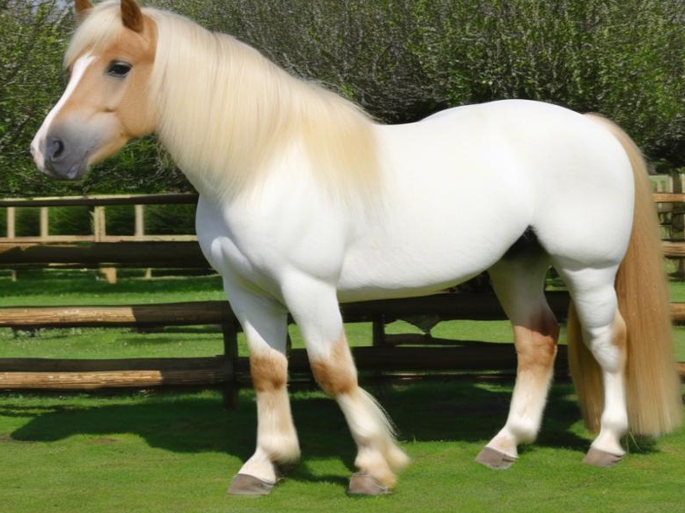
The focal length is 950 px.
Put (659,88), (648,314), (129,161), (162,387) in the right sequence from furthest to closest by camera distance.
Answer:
1. (129,161)
2. (659,88)
3. (162,387)
4. (648,314)

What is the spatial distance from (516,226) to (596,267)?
0.53 metres

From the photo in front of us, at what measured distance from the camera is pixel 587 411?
5204 mm

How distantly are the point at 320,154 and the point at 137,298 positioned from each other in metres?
11.1

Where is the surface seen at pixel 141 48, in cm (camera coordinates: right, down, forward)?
(-88, -91, 412)

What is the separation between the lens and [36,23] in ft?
26.5

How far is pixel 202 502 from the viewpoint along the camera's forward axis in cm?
424

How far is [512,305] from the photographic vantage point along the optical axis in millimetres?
5088

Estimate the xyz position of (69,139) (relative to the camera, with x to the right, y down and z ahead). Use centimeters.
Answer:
(-115, -49, 399)

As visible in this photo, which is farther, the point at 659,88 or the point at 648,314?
the point at 659,88

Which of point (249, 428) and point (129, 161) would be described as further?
point (129, 161)

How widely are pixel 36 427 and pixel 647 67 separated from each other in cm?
1079

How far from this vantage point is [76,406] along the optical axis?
662 cm

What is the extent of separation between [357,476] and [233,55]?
1986mm

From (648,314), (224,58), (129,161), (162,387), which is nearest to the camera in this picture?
(224,58)

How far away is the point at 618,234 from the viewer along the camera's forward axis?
473cm

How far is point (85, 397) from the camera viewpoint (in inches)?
280

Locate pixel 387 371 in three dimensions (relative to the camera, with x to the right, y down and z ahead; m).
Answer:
(0.32, 0.84, 6.85)

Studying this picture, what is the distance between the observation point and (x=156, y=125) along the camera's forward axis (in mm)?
4202

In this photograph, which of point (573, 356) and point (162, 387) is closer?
point (573, 356)

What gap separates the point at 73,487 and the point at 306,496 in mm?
1126

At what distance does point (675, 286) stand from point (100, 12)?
1305 centimetres

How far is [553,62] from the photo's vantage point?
13.5 m
